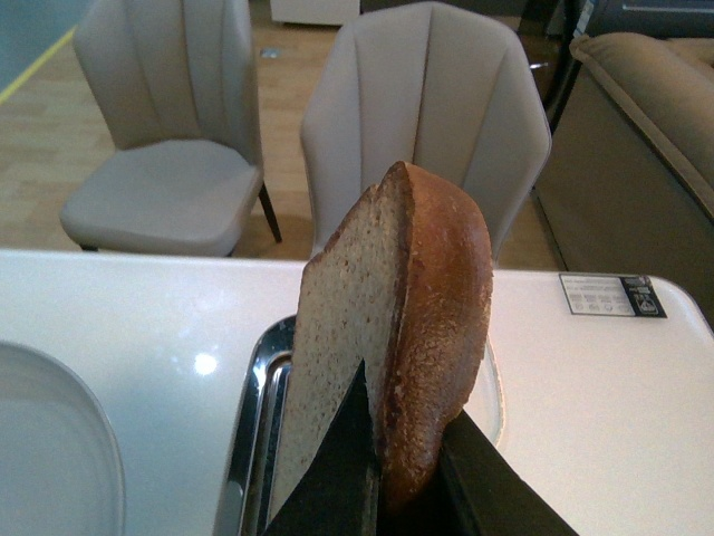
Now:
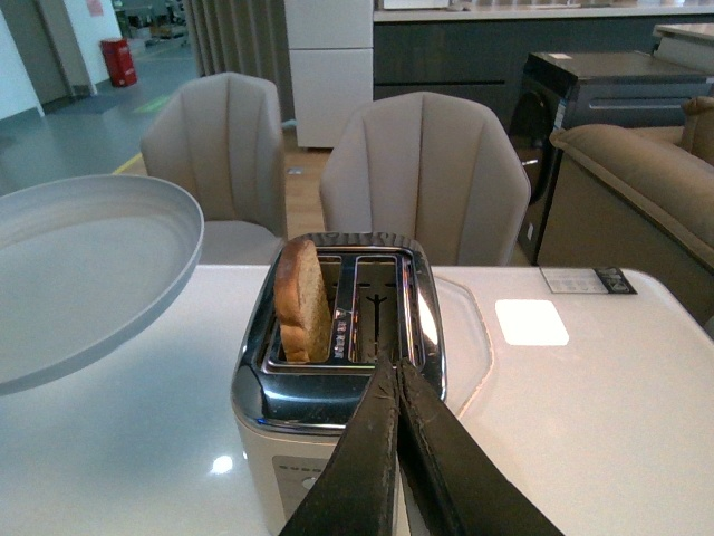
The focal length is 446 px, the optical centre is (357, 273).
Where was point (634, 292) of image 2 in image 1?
[663, 314]
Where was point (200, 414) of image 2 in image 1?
[165, 498]
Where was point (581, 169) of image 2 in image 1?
[601, 90]
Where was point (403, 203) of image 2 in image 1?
[399, 146]
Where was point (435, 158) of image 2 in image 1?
[442, 94]
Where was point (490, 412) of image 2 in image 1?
hidden
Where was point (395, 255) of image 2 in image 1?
hidden
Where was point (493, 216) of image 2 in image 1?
[503, 171]
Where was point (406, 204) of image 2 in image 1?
[403, 147]
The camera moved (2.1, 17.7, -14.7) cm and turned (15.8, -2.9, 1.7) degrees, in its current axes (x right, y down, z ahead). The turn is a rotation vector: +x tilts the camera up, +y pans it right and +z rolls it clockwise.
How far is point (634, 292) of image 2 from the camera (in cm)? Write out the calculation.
Match in image 1: (663, 314)
Lens distortion: small
Corrected for the turn = (663, 314) rotated by (-15.8, 2.9, -1.7) degrees = (722, 438)
Parallax in y = 438 − 292 = 146 px
Pixels from centre = 438 − 273 = 165 px
Depth = (focal length × move down − pixels from centre × move ahead) ÷ parallax = (446 × 17.7 − 165 × (-14.7)) ÷ 146 = (7894.2 − (-2425.5)) ÷ 146 = 10319.7 ÷ 146 = 70.7 cm
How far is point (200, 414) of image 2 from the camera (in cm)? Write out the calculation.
Match in image 1: (165, 498)
Lens distortion: small
Corrected for the turn = (165, 498) rotated by (-15.8, 2.9, -1.7) degrees = (164, 682)
Parallax in y = 682 − 414 = 268 px
Pixels from centre = 682 − 273 = 409 px
Depth = (focal length × move down − pixels from centre × move ahead) ÷ parallax = (446 × 17.7 − 409 × (-14.7)) ÷ 268 = (7894.2 − (-6012.3)) ÷ 268 = 13906.5 ÷ 268 = 51.9 cm
